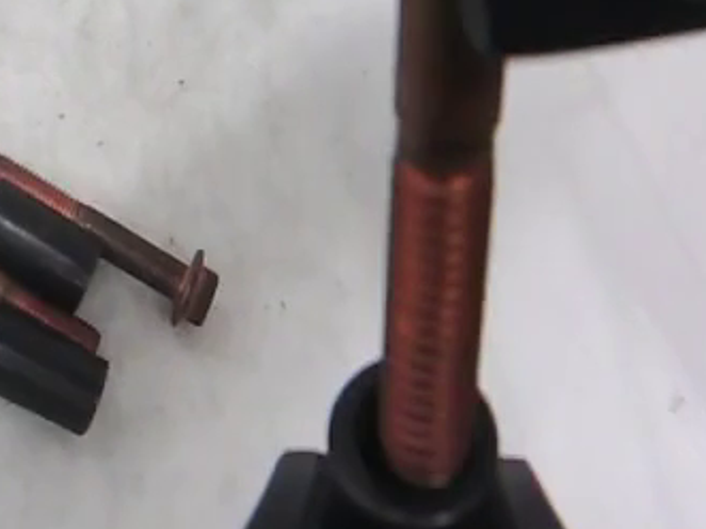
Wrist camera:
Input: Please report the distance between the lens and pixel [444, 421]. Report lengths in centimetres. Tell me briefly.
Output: Roughly 9.2 centimeters from the viewpoint.
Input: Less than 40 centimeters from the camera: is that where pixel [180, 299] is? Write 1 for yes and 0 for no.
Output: 1
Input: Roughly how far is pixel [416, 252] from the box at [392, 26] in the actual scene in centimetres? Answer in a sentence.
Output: The camera can't see the box from here.
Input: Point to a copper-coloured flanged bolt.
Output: [438, 246]
